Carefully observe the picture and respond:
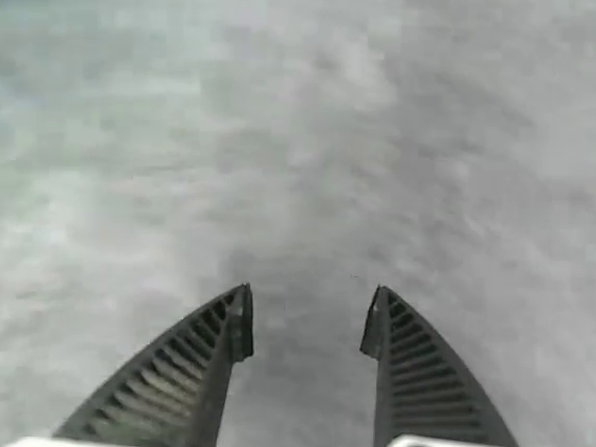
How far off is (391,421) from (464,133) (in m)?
0.092

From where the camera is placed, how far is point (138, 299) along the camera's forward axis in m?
0.130

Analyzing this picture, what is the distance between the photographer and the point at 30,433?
125mm

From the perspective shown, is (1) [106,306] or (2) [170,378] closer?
(2) [170,378]

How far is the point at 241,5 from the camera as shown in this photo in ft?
0.461

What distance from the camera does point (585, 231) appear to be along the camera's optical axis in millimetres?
144

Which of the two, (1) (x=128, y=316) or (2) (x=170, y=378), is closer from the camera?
(2) (x=170, y=378)

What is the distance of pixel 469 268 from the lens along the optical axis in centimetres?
14.0

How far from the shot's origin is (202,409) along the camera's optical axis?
88 millimetres

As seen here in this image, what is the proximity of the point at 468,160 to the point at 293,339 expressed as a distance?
74 mm

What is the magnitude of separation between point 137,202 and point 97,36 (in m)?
0.049

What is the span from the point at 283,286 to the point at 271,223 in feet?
0.060

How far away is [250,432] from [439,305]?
64mm

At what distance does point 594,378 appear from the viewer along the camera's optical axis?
0.140 meters

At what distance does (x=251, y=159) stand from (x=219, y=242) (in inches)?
1.01

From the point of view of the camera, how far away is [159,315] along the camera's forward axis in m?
0.130

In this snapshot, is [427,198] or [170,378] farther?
[427,198]

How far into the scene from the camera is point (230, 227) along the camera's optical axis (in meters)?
0.134

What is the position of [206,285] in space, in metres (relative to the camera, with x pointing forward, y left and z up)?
(0.132, 0.026, -0.017)

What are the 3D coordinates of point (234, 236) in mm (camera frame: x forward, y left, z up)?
(134, 18, -4)

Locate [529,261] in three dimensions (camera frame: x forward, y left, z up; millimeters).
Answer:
(142, -69, -11)
